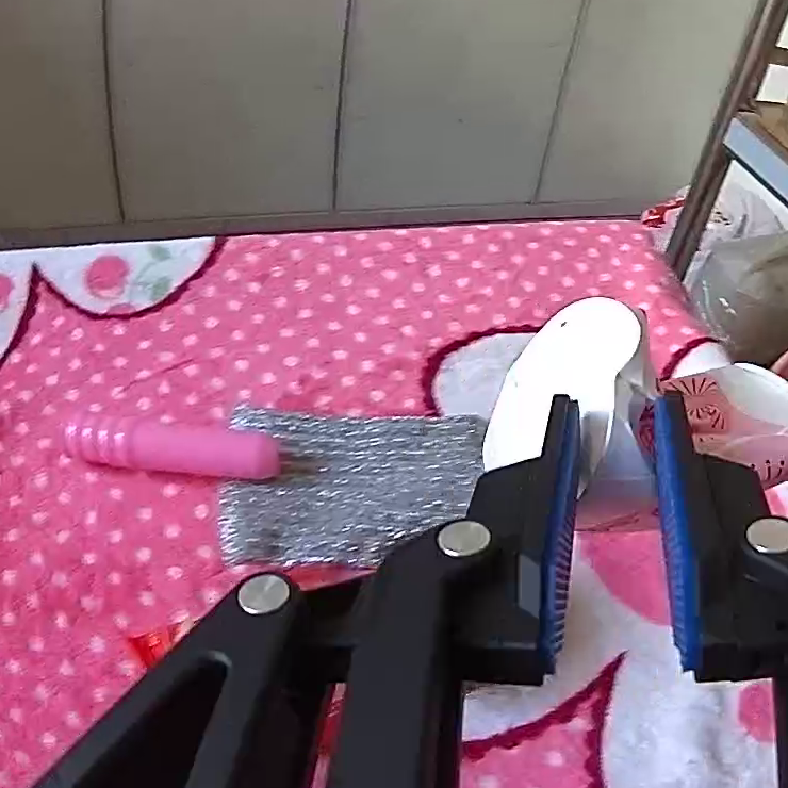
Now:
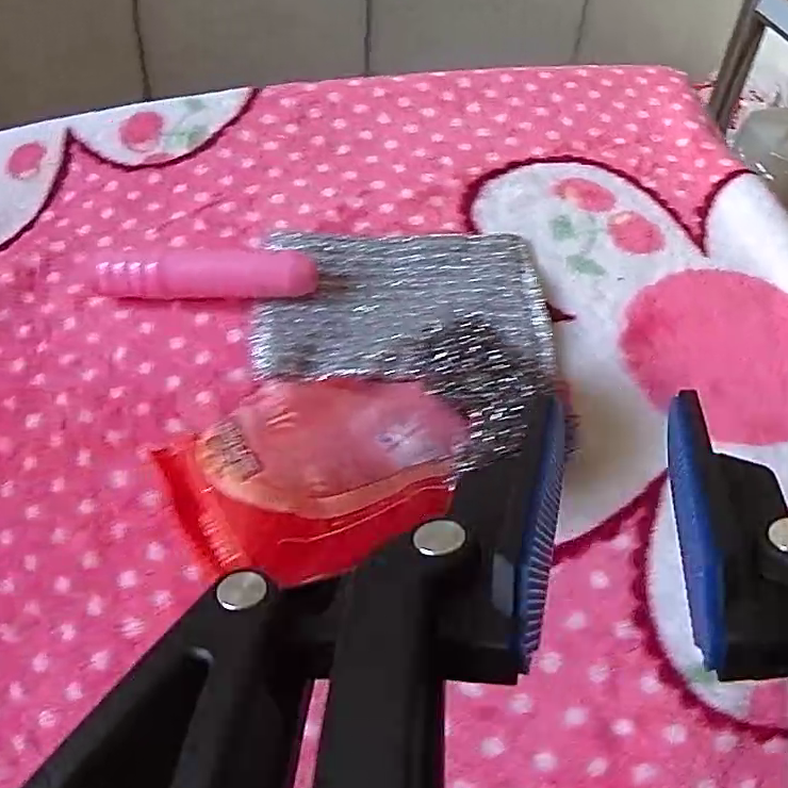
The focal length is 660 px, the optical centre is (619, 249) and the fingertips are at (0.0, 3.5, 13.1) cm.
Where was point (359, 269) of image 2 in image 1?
[322, 451]
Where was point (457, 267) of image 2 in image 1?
[417, 452]
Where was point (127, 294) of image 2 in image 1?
[95, 459]
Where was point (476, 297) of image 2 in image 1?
[436, 485]
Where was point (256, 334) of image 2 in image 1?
[223, 515]
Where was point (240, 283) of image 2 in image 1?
[206, 462]
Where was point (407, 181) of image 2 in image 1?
[369, 352]
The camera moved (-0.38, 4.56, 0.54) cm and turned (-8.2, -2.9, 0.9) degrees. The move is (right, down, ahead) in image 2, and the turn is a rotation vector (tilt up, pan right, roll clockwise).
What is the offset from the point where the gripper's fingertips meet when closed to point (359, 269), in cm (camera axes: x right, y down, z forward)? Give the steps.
In image 1: (322, 451)
Lens distortion: too large to triangulate
Estimated depth ≈ 28.1 cm
Right of the camera ≈ -11.7 cm
Down from the camera ≈ 0.9 cm
Offset = (right, down, depth) − fingertips = (-11.7, 0.9, 28.1) − (0.0, 3.5, 13.1) = (-11.7, -2.6, 15.0) cm
Between the fingers? no
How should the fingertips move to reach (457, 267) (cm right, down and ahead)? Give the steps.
In image 1: (417, 452)
Lens distortion: too large to triangulate
Estimated depth ≈ 29.6 cm
Right of the camera = (x − centre x) × depth / focal length = (457 − 619) × 29.6 / 660 = -7.3 cm
Down from the camera = (y − centre y) × depth / focal length = (267 − 249) × 29.6 / 660 = 0.8 cm
Offset = (right, down, depth) − fingertips = (-7.3, 0.8, 29.6) − (0.0, 3.5, 13.1) = (-7.3, -2.7, 16.5) cm
Between the fingers? no
